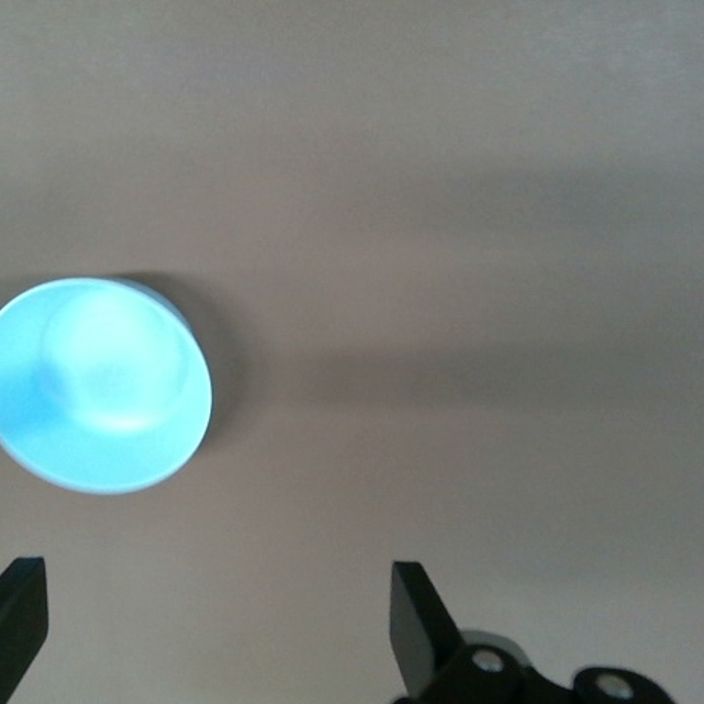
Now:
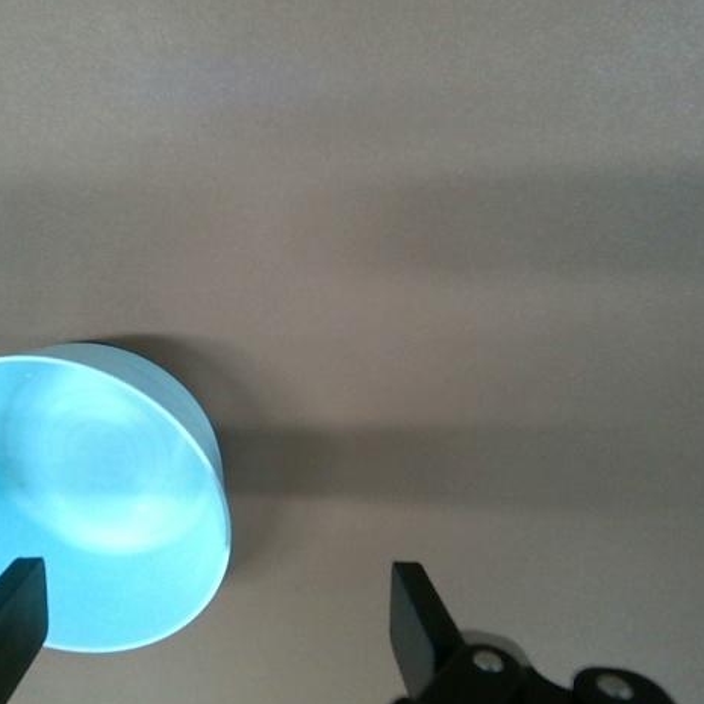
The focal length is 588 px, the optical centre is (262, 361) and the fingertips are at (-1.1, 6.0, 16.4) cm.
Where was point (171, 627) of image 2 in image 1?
[167, 469]
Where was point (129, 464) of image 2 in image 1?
[135, 365]
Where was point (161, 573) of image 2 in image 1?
[158, 442]
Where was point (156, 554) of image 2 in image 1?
[154, 430]
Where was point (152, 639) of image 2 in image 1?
[149, 482]
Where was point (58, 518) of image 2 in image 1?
[82, 408]
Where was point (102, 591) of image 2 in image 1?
[115, 457]
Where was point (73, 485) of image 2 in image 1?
[94, 384]
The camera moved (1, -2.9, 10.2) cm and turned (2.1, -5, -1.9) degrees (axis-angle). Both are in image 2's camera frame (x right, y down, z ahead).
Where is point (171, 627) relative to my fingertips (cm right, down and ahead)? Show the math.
In image 1: (167, 469)
Lens distortion: small
Corrected for the turn = (167, 469) rotated by (-2.1, 5, 1.9) degrees = (215, 488)
Disparity in y = 488 - 627 = -139 px
Pixels from centre = 488 - 361 = 127 px
Depth = (focal length × move down - pixels from centre × move ahead) / disparity = (588 × (-2.9) - 127 × 10.2) / (-139) = (-1705.2 - 1295.4) / (-139) = -3000.6 / (-139) = 21.6 cm
Right of the camera = (x - centre x) × depth / focal length = (171 - 262) × 21.6 / 588 = -3.3 cm
Down from the camera = (y - centre y) × depth / focal length = (627 - 361) × 21.6 / 588 = 9.8 cm
From the fingertips = (right, down, depth) - fingertips = (-3.3, 9.8, 21.6) - (-1.1, 6.0, 16.4) = (-2.2, 3.8, 5.2) cm
Between the fingers? no
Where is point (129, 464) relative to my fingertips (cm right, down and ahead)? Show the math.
In image 1: (135, 365)
Lens distortion: small
Corrected for the turn = (135, 365) rotated by (-2.1, 5, 1.9) degrees = (187, 383)
Disparity in y = 383 - 464 = -81 px
Pixels from centre = 383 - 361 = 22 px
Depth = (focal length × move down - pixels from centre × move ahead) / disparity = (588 × (-2.9) - 22 × 10.2) / (-81) = (-1705.2 - 224.4) / (-81) = -1929.6 / (-81) = 23.8 cm
Right of the camera = (x - centre x) × depth / focal length = (129 - 262) × 23.8 / 588 = -5.4 cm
Down from the camera = (y - centre y) × depth / focal length = (464 - 361) × 23.8 / 588 = 4.2 cm
From the fingertips = (right, down, depth) - fingertips = (-5.4, 4.2, 23.8) - (-1.1, 6.0, 16.4) = (-4.3, -1.8, 7.4) cm
Between the fingers? no
